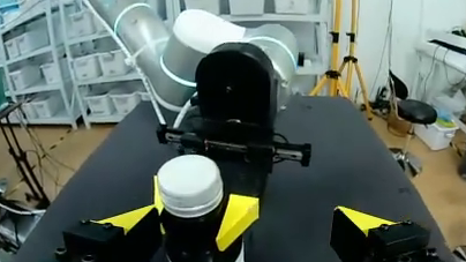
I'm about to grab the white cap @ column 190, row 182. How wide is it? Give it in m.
0.038 m.

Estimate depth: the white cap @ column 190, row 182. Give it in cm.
13.4 cm.

